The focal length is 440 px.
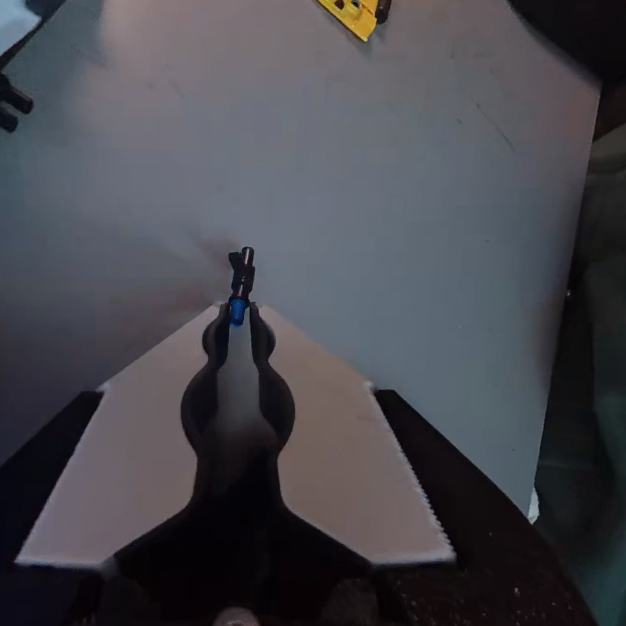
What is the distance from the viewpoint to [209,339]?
0.11m

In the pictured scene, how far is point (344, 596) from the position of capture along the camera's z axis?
57mm

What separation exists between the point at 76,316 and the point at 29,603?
3.63 inches

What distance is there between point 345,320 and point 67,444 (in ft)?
0.43

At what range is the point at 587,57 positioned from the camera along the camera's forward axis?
0.40m

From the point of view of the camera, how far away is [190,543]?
0.07 m

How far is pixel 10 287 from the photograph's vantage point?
118 mm

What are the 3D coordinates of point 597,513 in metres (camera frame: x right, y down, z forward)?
(0.134, 0.099, 0.230)

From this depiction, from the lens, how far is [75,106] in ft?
0.48

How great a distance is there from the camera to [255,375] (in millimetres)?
157

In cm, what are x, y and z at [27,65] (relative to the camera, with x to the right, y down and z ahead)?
(-9.4, -8.0, 13.9)

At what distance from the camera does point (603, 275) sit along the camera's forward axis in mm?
257

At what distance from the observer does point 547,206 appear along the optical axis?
314 mm

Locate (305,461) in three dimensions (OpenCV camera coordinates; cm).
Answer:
(-0.2, 2.7, 7.8)
